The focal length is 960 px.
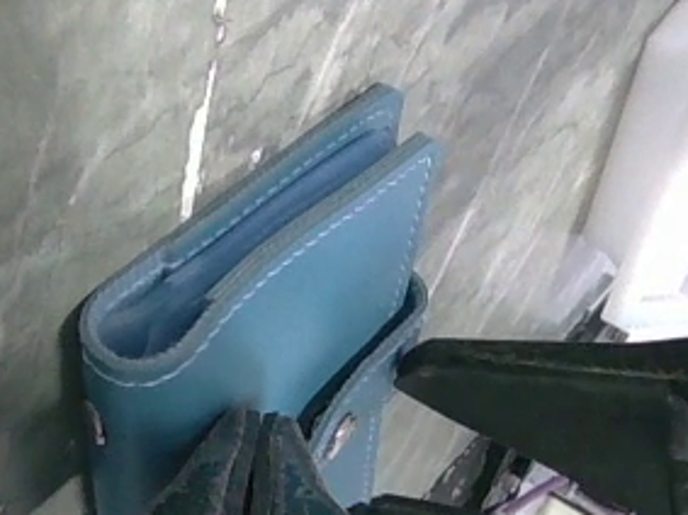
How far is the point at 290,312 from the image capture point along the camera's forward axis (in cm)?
14.3

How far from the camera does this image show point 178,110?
0.12 metres

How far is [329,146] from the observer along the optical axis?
0.494 ft

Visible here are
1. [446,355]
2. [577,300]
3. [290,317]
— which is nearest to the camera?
[290,317]

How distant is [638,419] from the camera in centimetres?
16.8

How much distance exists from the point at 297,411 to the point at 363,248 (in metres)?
0.03

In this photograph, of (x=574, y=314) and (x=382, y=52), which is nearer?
(x=382, y=52)

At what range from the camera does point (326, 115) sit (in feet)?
0.50

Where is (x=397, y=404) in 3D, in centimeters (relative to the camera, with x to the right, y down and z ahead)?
(1.5, 4.3, 27.5)

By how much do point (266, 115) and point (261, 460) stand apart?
0.162 ft

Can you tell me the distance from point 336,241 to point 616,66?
191 mm

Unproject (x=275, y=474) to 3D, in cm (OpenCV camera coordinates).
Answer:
(-0.8, 2.6, 11.0)

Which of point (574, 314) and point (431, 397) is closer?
point (431, 397)

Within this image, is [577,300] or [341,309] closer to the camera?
[341,309]

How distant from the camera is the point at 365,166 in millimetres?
158

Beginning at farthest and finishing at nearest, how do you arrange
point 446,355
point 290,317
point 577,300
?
point 577,300 → point 446,355 → point 290,317

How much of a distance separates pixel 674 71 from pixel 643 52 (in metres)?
0.02

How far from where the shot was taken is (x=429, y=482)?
37.4 cm

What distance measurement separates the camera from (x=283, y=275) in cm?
13.7

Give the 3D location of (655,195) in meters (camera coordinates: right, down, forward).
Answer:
(0.108, -0.021, 0.340)

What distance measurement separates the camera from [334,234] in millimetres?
146

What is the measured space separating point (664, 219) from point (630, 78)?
0.05 m
